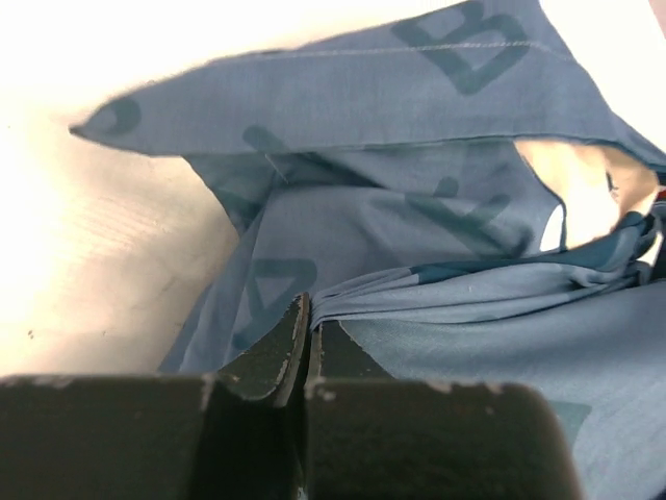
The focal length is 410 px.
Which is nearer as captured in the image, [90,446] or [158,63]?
[90,446]

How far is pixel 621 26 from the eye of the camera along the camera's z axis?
396mm

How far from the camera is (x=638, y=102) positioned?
1.486 feet

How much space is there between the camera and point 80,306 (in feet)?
0.808

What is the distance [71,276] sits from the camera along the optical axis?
0.782 feet

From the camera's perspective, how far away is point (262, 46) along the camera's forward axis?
0.247 meters

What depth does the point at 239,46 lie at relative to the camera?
0.240 meters

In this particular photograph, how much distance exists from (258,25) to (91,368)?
23.8 cm

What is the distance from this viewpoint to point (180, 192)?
25.2 centimetres

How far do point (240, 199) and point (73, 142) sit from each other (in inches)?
3.72

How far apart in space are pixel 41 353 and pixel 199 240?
0.378ft

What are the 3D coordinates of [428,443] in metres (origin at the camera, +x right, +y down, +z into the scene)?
(0.007, 0.014, 0.030)

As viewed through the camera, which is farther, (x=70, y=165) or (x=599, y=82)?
(x=599, y=82)

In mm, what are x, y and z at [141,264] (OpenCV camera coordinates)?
(-118, 7, 255)

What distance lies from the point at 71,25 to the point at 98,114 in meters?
0.042

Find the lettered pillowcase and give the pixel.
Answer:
(417, 125)

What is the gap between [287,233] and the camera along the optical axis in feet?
0.746

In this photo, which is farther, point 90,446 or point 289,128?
point 289,128
